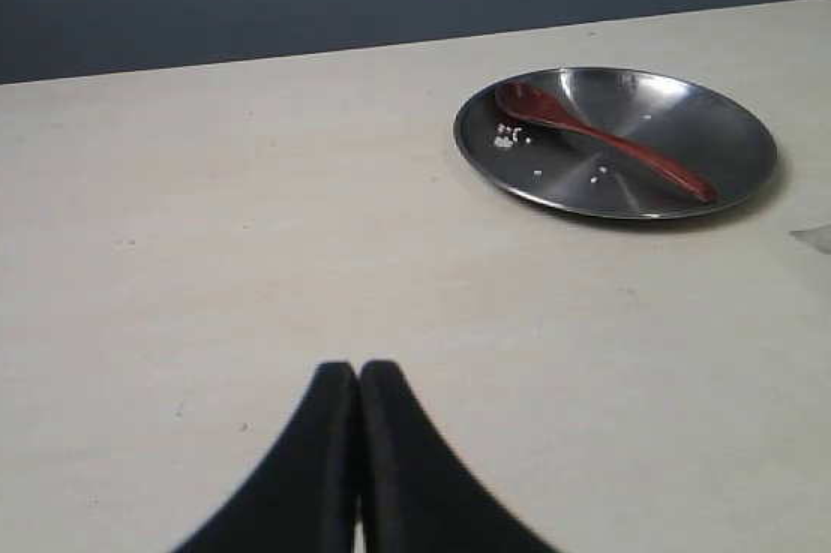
Measure the gap from the fingertips to the spoon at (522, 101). A rough figure will do.
Around 44 cm.
Which direction and how far sideways to align the fingertips with the plate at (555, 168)? A rough figure will do.
13 cm to the right.
if the hand moves 20 cm straight ahead, does it still fall short of the plate
Answer yes or no.
Yes.
